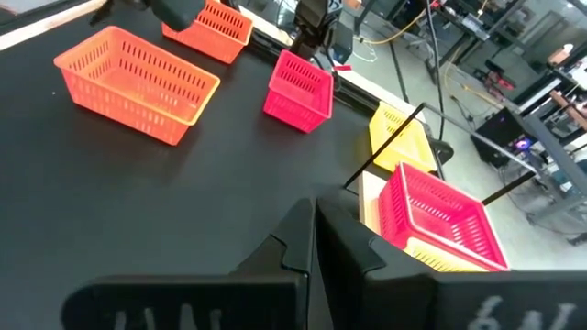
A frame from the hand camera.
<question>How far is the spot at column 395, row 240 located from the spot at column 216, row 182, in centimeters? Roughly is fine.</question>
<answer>23 cm</answer>
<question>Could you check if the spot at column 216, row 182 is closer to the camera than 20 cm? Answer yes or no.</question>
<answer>no</answer>
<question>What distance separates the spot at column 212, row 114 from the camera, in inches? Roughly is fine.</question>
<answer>18 in</answer>
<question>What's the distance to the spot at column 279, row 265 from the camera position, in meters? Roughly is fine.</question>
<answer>0.06 m</answer>
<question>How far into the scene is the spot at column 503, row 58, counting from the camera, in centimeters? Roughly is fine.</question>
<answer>365 cm</answer>
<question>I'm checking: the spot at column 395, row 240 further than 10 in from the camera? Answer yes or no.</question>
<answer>yes</answer>
